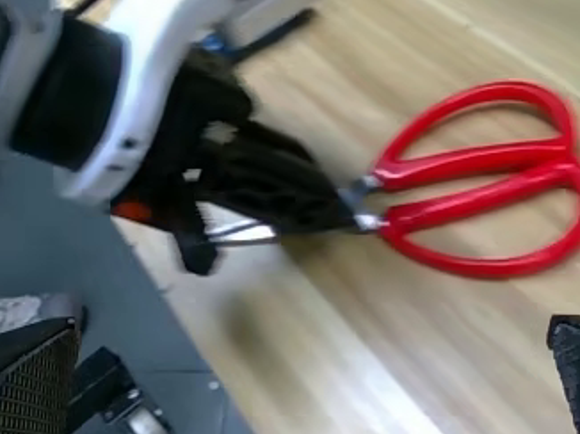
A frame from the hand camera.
<question>What is the Euclidean distance between the surface at (221, 241) and the surface at (413, 125)? Tell me briefly.</question>
<answer>About 0.097 m apart.</answer>
<question>What is the Euclidean distance between the surface at (538, 212) and the surface at (575, 95)? Tell me briefly.</question>
<answer>About 0.059 m apart.</answer>
<question>What is the Euclidean distance between the surface at (22, 365) and the surface at (436, 16)? Tell me briefly.</question>
<answer>About 0.312 m apart.</answer>
<question>Distance of the surface at (436, 241) from the lens? Tell me briefly.</question>
<answer>Roughly 0.281 m from the viewpoint.</answer>
<question>Give me the depth of the surface at (436, 16). Answer in a sentence.</question>
<answer>It's 0.351 m away.</answer>
<question>Tell me how far into the scene the surface at (22, 365) sits, measured from the camera. Answer in a sentence.</question>
<answer>It's 0.078 m away.</answer>
<question>Camera-to-surface at (413, 125) range? Tell me briefly.</question>
<answer>About 0.311 m from the camera.</answer>
<question>how far away is the surface at (221, 241) from the camera in this shot
Tell me briefly.</question>
<answer>0.292 m from the camera.</answer>
